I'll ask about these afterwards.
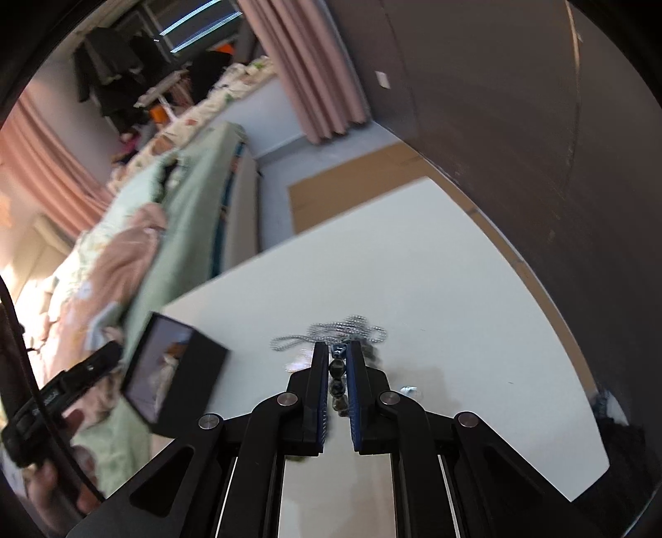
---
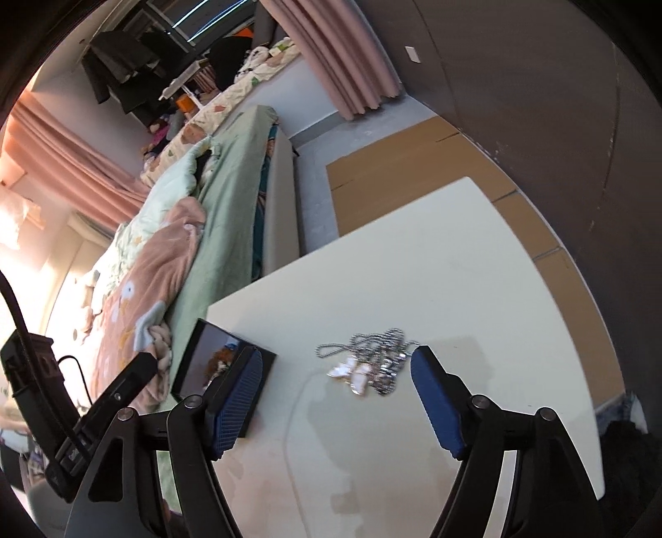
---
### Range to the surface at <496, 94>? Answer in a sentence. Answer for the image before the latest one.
Its depth is about 0.385 metres.

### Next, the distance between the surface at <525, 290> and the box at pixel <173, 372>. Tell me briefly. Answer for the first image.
About 0.319 metres.

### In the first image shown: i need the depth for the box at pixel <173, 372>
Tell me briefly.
Depth: 0.191 metres.

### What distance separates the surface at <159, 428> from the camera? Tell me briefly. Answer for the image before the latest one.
Close to 0.166 metres.

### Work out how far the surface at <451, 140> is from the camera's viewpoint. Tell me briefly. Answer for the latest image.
Estimated at 0.905 metres.

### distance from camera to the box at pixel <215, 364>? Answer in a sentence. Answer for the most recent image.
It's about 0.296 metres away.

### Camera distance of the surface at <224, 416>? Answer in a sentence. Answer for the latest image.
I'd estimate 0.070 metres.

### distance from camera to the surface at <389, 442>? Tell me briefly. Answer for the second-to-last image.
0.066 metres.

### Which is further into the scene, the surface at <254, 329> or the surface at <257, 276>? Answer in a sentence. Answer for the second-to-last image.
The surface at <257, 276> sits farther back.

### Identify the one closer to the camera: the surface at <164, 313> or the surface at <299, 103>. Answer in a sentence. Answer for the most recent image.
The surface at <164, 313> is in front.

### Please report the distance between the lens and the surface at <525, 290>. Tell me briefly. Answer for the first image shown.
Roughly 0.171 metres.

